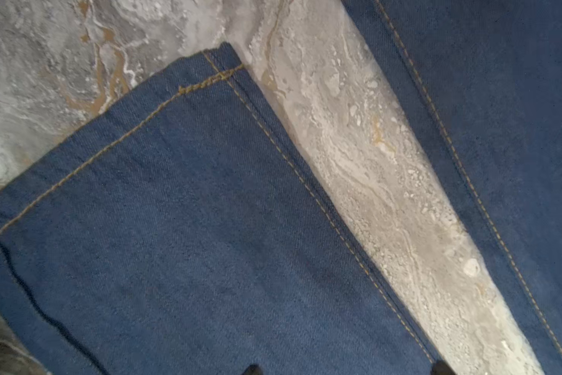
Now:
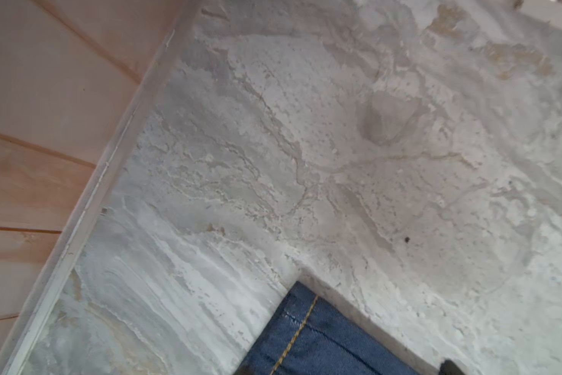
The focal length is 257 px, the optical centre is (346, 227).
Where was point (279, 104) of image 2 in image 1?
out of view
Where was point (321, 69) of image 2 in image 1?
out of view
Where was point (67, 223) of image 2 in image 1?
out of view
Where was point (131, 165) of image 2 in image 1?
out of view
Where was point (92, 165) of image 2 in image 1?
out of view
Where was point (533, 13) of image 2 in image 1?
out of view
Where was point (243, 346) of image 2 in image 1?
out of view
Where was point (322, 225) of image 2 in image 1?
out of view
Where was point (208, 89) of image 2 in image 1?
out of view
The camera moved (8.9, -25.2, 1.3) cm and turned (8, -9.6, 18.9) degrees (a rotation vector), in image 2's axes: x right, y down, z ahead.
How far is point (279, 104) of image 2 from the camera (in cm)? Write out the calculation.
Match in image 1: out of view, so can't triangulate
Depth by eye ~ 14.8 cm
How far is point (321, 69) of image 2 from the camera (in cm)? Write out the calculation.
Match in image 1: out of view, so can't triangulate
Depth by eye ~ 14.7 cm
